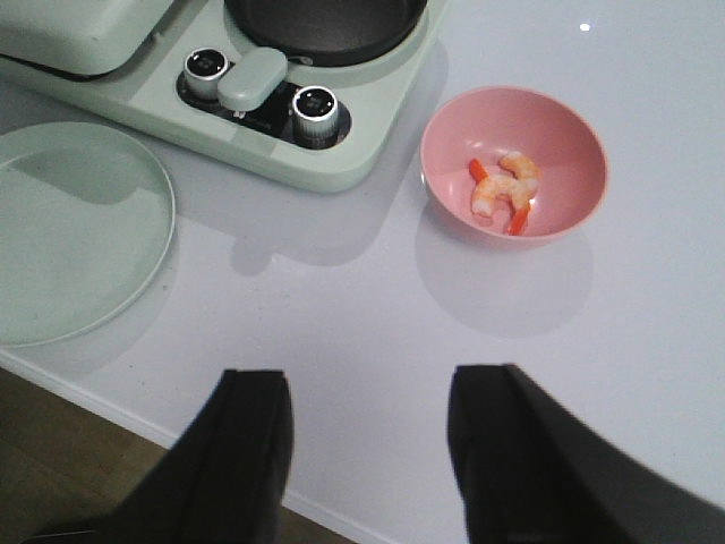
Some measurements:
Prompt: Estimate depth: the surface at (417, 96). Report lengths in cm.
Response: 49.7cm

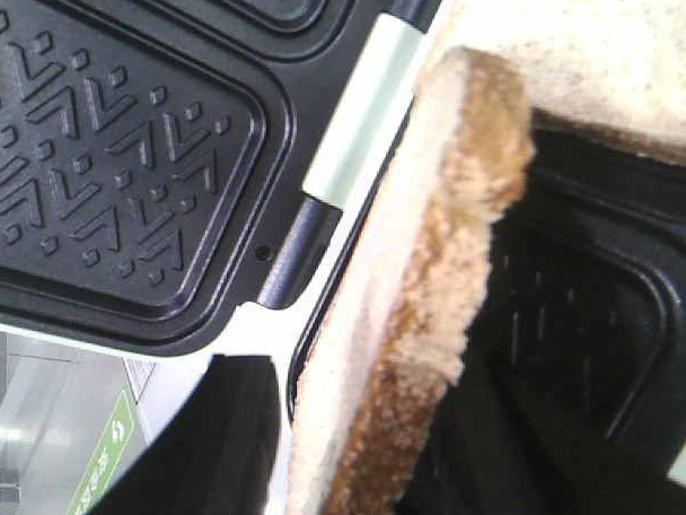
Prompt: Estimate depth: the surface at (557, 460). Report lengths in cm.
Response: 8.2cm

